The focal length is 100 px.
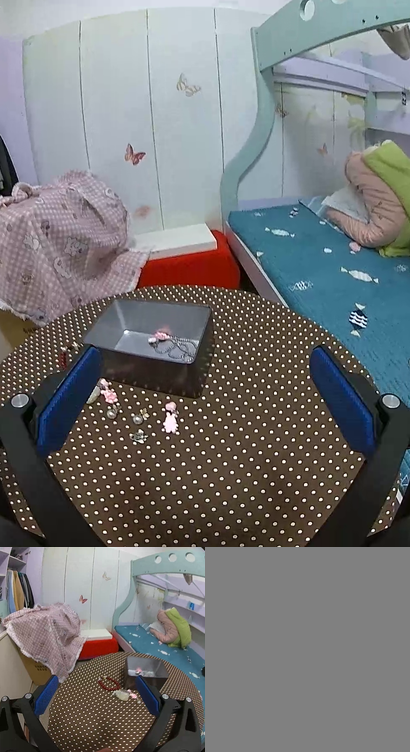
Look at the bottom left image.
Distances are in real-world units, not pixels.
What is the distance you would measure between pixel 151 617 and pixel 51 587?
187.5 centimetres

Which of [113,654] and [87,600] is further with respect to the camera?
[87,600]

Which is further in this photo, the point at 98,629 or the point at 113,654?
the point at 98,629

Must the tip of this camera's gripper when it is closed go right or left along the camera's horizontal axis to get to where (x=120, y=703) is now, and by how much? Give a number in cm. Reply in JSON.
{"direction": "right", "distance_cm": 6.1}

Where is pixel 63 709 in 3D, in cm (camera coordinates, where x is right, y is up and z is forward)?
(-10.4, -16.3, 20.8)

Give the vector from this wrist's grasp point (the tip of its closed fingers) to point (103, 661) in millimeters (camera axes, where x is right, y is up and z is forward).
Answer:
(11, -15, 274)

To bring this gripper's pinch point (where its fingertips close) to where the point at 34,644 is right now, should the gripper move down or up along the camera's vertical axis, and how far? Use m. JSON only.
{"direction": "up", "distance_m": 0.078}

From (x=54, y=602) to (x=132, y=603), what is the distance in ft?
4.12

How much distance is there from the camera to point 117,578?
3.932 ft

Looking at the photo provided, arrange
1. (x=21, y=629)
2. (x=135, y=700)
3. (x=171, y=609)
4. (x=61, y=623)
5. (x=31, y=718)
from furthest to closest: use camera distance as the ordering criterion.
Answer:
(x=171, y=609)
(x=61, y=623)
(x=21, y=629)
(x=135, y=700)
(x=31, y=718)

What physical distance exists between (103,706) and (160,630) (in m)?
1.45

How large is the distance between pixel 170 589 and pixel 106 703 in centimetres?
225.4

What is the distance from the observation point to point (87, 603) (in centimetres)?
132.1

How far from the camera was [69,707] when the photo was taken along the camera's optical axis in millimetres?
218

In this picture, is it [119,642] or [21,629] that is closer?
[21,629]

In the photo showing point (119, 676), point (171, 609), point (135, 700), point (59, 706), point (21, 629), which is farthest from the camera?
point (171, 609)

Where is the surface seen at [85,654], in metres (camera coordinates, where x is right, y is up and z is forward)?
(-0.233, -0.062, 1.335)

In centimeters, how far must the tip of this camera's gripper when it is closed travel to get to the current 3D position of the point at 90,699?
16.5

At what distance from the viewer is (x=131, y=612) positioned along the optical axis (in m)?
1.56

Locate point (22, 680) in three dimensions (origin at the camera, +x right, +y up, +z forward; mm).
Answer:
(-827, -332, 718)

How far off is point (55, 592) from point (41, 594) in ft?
0.72

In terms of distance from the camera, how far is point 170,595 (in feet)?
4.57

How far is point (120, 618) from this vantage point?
157.2 cm

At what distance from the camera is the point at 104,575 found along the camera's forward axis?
44.75 inches

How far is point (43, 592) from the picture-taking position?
1.01m

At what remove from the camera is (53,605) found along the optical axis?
99.6 cm

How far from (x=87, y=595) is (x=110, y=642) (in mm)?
771
